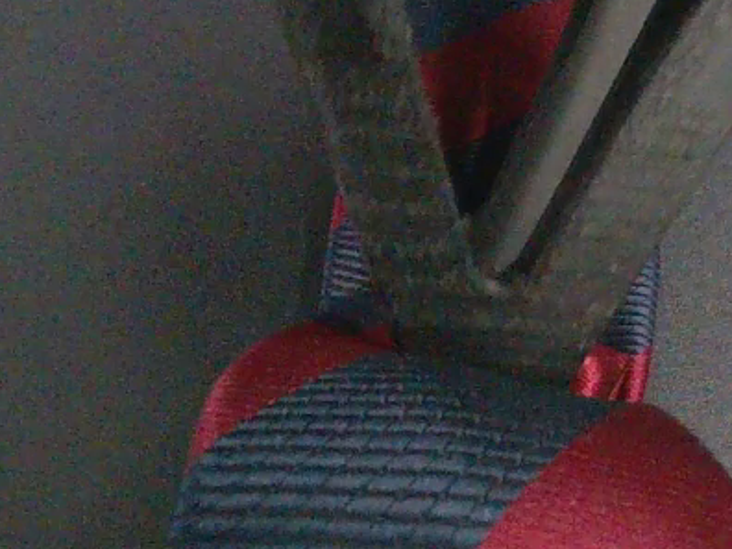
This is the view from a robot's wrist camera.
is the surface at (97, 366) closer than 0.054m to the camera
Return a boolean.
False
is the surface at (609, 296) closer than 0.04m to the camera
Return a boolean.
False
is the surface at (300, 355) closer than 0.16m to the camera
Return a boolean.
True
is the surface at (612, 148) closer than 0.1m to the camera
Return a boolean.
True
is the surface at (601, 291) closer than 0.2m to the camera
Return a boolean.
True
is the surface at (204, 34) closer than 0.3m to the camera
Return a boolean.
True
